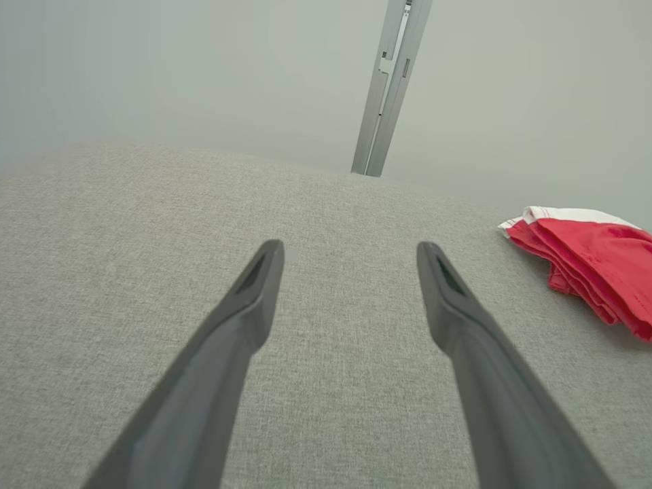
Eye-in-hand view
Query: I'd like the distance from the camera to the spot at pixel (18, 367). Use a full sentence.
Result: The range from the camera to the spot at pixel (18, 367) is 18.0 centimetres.
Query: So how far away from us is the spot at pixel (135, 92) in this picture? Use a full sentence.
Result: The camera sees the spot at pixel (135, 92) at a depth of 69.8 centimetres.
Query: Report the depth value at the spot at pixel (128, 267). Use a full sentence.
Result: From where the picture was taken, the spot at pixel (128, 267) is about 24.5 centimetres away.
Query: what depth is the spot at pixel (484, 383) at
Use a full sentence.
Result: In camera coordinates, the spot at pixel (484, 383) has a depth of 6.4 centimetres.
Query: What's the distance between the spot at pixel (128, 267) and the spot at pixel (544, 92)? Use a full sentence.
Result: As the crow flies, the spot at pixel (128, 267) to the spot at pixel (544, 92) is 80.4 centimetres.
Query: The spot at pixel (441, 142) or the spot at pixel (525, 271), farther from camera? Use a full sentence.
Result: Of the spot at pixel (441, 142) and the spot at pixel (525, 271), the one with the larger depth is the spot at pixel (441, 142).
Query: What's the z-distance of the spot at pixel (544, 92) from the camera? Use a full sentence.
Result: In this image, the depth of the spot at pixel (544, 92) is roughly 65.3 centimetres.
